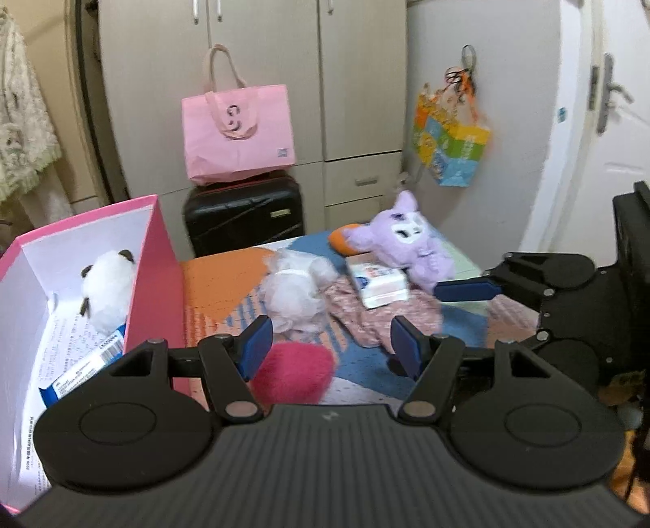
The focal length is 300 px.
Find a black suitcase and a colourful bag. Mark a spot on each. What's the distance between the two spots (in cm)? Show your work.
Black suitcase: pixel (243, 215), depth ≈ 81.8 cm
Colourful bag: pixel (451, 142), depth ≈ 72.7 cm
Offset across the image ≈ 59.5 cm
Depth offset = 81.8 - 72.7 = 9.1 cm
Straight-line distance = √(offset across the image² + depth offset²) = √(59.5² + 9.1²) = 60.2 cm
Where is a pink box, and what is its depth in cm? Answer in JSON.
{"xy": [154, 267], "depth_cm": 21.2}
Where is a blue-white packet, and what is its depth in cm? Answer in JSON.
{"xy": [87, 365], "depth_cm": 18.1}
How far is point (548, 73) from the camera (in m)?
0.458
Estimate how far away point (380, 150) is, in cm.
113.9
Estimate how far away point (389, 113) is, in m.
1.059
